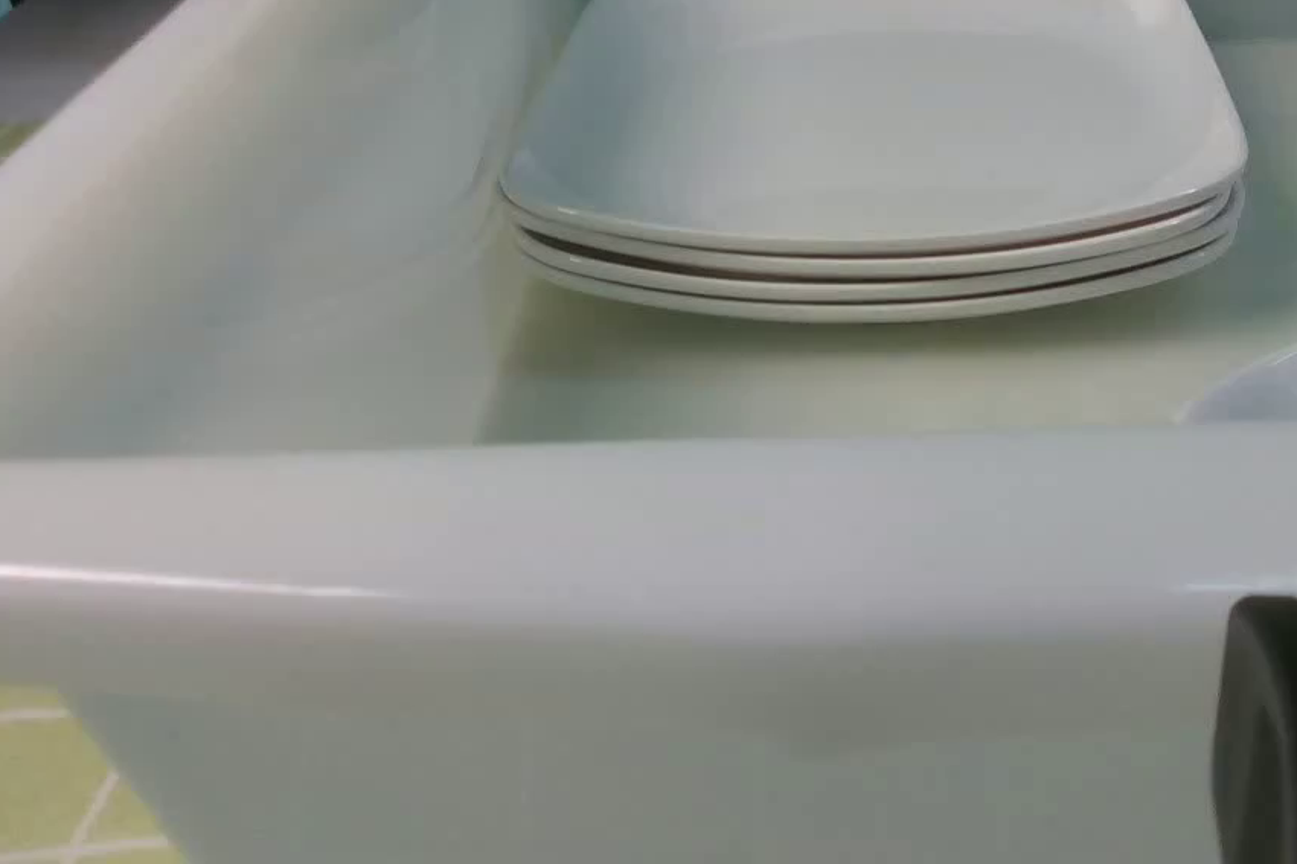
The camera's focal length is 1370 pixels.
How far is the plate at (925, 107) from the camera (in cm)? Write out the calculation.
Actual size ≈ 23.3 cm
Edge pixels: (529, 116), (1225, 89)
Size in pixels = √((1225 − 529)² + (116 − 89)²) = 697 px
Depth = focal length × actual size ÷ size in pixels = 1370 × 23.3 ÷ 697 = 45.8 cm
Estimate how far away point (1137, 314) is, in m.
0.438
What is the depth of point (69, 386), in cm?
22.2
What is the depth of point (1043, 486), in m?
0.157
